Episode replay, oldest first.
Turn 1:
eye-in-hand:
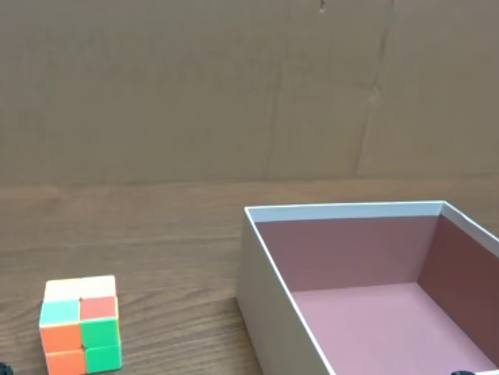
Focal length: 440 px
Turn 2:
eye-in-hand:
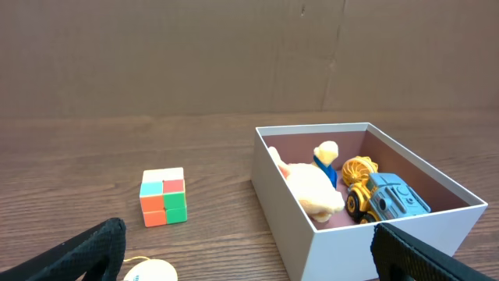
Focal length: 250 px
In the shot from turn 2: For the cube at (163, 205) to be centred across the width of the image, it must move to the right.
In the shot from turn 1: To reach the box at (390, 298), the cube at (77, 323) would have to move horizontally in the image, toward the right.
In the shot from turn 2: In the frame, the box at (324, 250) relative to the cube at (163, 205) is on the right.
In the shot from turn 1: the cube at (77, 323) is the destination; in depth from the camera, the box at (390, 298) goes closer
